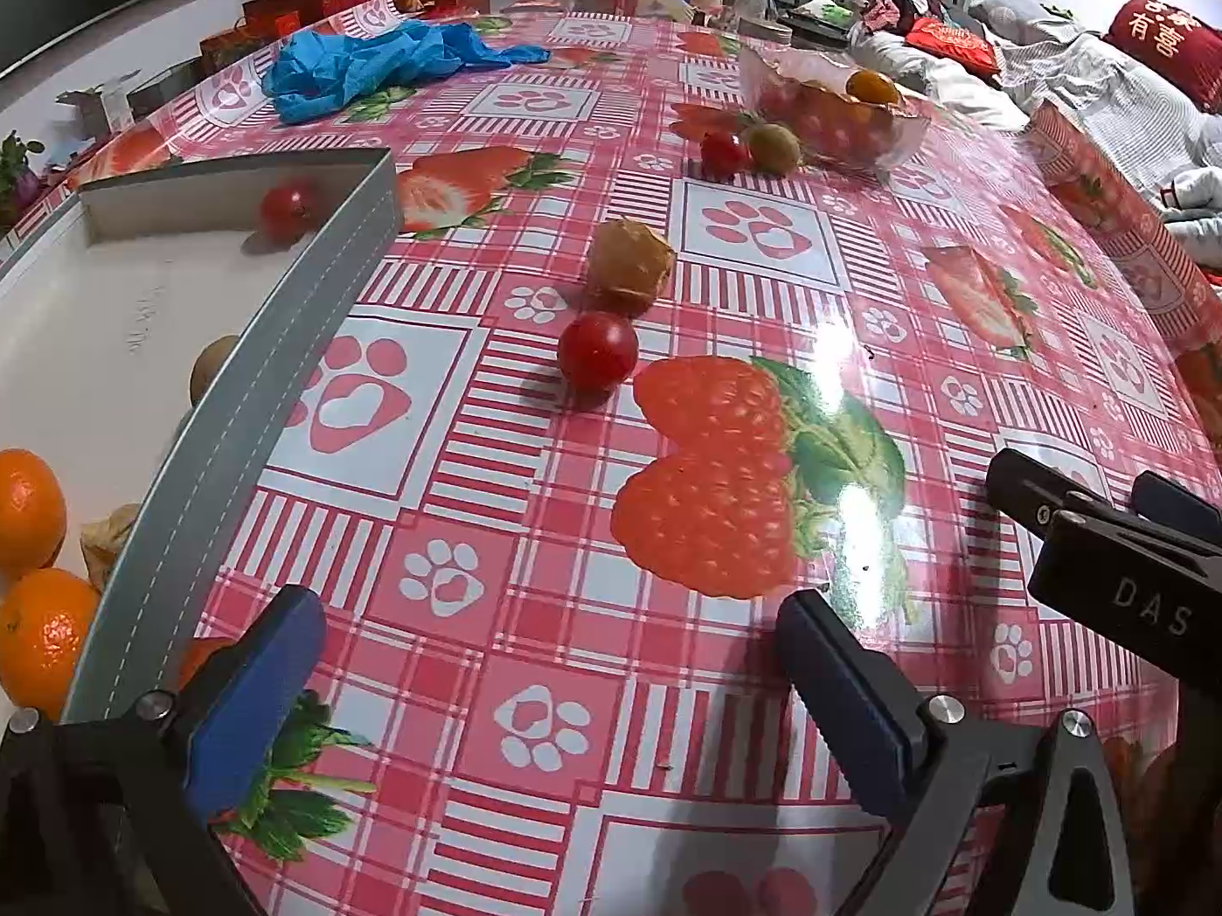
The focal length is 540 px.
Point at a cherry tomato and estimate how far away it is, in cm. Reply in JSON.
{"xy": [598, 350], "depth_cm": 13.8}
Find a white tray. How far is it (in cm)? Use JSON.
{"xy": [171, 239], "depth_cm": 19.9}
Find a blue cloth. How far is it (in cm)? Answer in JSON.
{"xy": [316, 73], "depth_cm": 30.5}
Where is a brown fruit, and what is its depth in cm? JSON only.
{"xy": [773, 149], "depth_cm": 22.7}
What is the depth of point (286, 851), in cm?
7.9
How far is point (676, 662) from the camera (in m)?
0.11
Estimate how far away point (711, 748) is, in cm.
9.5
